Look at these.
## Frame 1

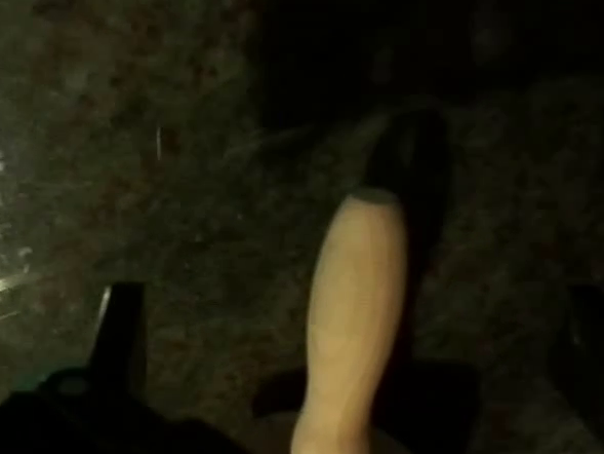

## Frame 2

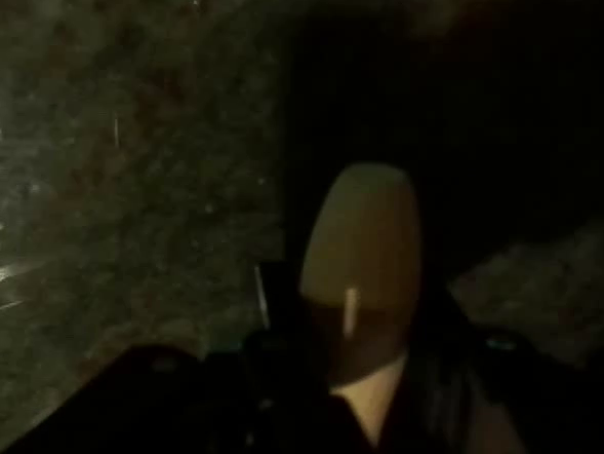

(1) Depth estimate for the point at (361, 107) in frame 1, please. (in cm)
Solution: 20.7
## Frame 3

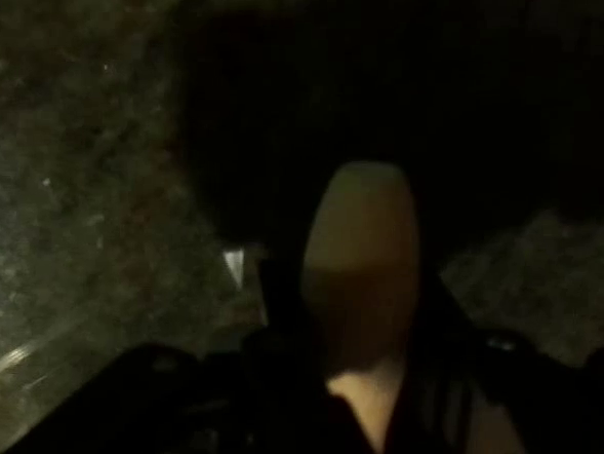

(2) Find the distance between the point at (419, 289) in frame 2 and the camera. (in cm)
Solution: 15.6
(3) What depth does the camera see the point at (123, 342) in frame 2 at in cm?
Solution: 18.8
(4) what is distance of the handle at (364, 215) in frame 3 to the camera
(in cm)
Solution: 15.0
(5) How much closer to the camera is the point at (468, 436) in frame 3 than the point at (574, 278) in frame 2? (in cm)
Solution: 5.6
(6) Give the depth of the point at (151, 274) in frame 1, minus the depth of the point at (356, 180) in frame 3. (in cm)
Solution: 6.7
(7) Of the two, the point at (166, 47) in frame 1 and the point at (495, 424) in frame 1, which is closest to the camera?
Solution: point at (166, 47) in frame 1
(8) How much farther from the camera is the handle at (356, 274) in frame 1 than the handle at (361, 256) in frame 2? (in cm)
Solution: 3.3
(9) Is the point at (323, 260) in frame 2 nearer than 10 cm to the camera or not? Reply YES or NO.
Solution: NO
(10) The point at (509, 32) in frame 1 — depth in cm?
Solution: 20.3
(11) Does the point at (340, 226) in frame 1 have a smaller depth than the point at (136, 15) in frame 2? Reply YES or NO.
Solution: NO
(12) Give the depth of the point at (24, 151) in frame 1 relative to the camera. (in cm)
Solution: 20.2
